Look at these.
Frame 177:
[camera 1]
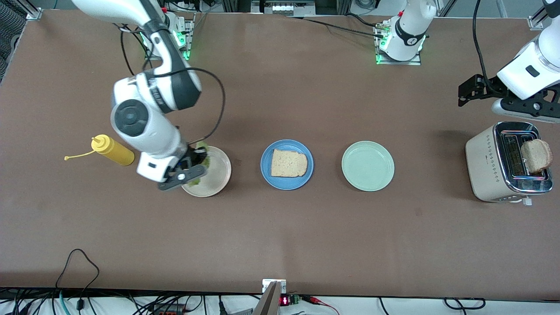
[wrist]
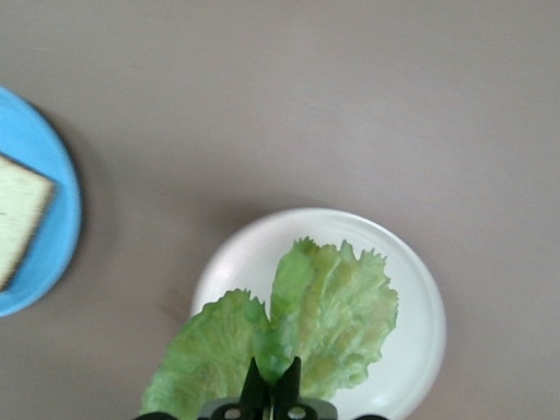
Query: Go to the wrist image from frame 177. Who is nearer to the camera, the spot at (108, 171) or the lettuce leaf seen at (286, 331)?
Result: lettuce leaf seen at (286, 331)
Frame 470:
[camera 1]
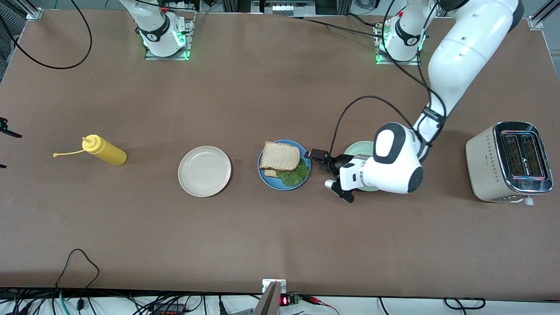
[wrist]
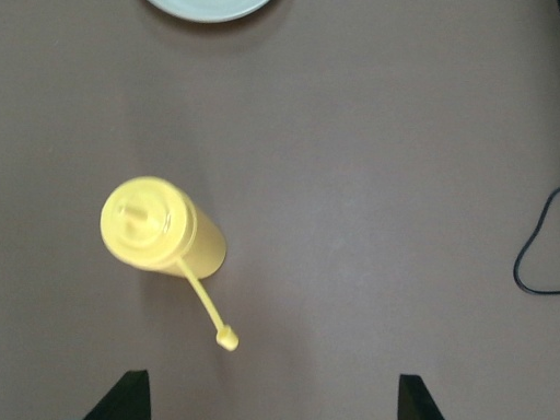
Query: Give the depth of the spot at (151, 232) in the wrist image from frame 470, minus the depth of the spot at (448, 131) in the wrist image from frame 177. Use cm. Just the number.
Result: -4.4
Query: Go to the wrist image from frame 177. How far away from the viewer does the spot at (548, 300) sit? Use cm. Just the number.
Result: 33.7
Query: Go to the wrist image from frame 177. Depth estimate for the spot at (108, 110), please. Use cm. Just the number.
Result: 36.0
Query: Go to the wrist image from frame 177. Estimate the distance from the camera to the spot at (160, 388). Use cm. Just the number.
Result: 16.8
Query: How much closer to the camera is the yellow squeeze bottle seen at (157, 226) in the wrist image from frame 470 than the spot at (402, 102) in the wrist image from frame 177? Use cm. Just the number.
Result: 4.5
